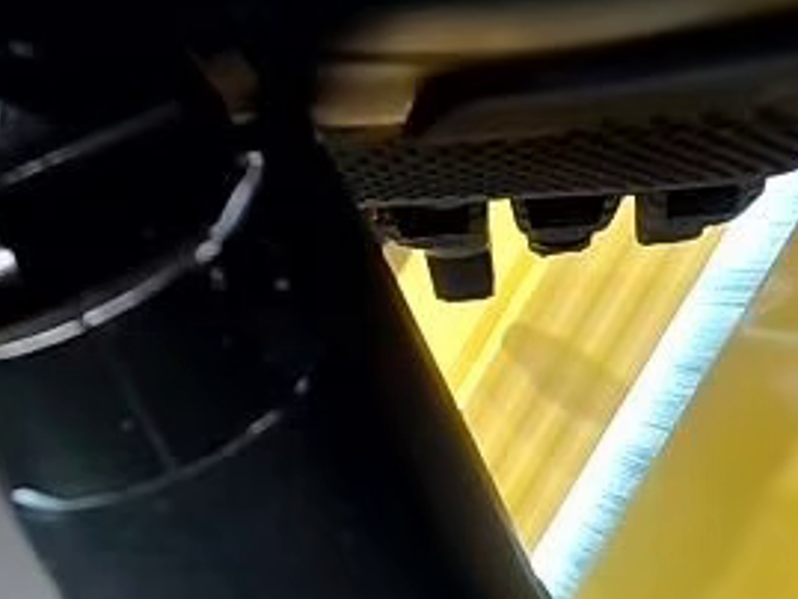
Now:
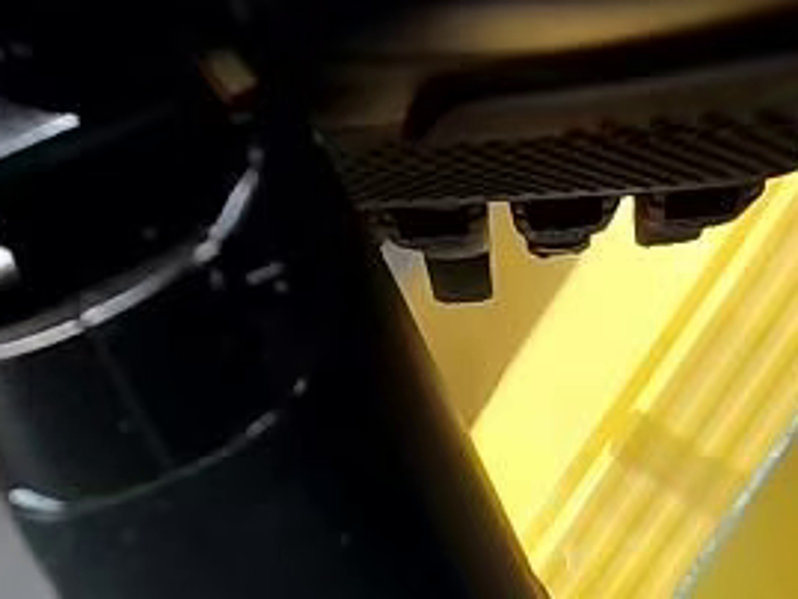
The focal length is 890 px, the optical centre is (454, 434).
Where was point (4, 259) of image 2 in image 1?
on the gripper
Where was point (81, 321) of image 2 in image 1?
on the gripper
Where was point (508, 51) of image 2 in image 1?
on the gripper
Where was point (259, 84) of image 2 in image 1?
on the gripper
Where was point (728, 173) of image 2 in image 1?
on the gripper
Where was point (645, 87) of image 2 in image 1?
on the gripper
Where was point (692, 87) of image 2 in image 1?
on the gripper
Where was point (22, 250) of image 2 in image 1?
on the gripper
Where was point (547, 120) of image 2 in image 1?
on the gripper
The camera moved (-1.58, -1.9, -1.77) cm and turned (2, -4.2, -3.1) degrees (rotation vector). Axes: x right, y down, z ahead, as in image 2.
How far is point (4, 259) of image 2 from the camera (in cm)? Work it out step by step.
Same point in image 1: it moves with the camera, so can't triangulate
Depth by eye ≈ 5.7 cm
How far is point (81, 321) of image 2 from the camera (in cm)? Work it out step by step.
Same point in image 1: it moves with the camera, so can't triangulate
Depth by eye ≈ 5.0 cm
